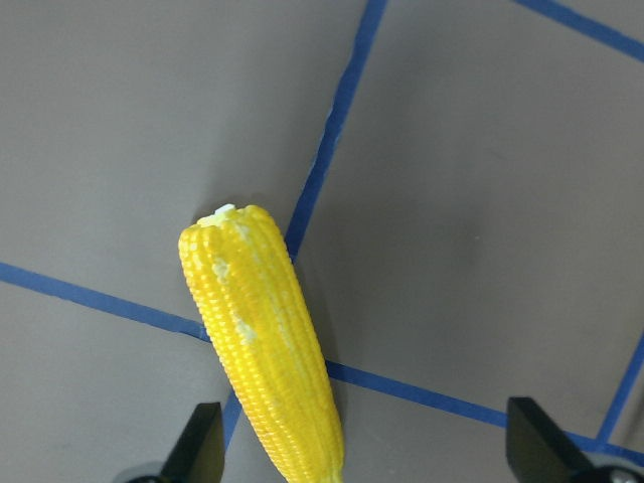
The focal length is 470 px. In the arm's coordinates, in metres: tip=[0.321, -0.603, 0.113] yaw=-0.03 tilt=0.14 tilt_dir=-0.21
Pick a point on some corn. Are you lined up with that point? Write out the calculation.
Corn: at (267, 352)
Going straight down, the gripper lands at: (320, 313)
Error right in the image ≈ -0.033 m
Error up in the image ≈ -0.009 m
Image right, in the arm's axes = (cos(yaw), sin(yaw)) = (cos(-0.03), sin(-0.03)) = (1.000, -0.030)
Image up, in the arm's axes = (-sin(yaw), cos(yaw)) = (0.030, 1.000)
Move = error right × image right + error up × image up = -0.033 × (1.000, -0.030) + (-0.009) × (0.030, 1.000) = (-0.033, -0.008) m
New position = tip + move = (0.321, -0.603) + (-0.033, -0.008) = (0.288, -0.611) m
Length of the move = √((-0.033)² + (-0.008)²) = 0.034 m
Lined up (within 0.02 m)? 0.034 ≥ 0.02, so no
